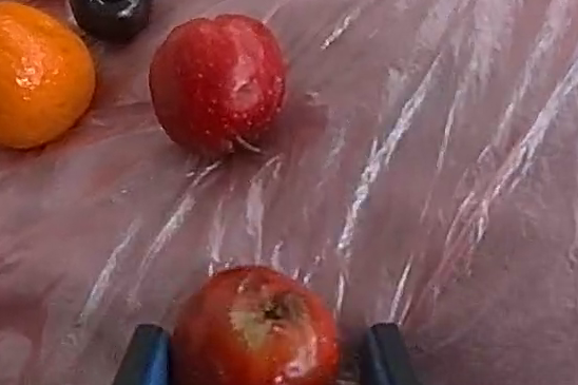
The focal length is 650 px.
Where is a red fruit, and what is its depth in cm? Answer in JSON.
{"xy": [252, 340], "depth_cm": 10.5}
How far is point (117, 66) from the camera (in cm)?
18.7
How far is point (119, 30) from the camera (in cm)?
18.8
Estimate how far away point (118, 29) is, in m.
0.188
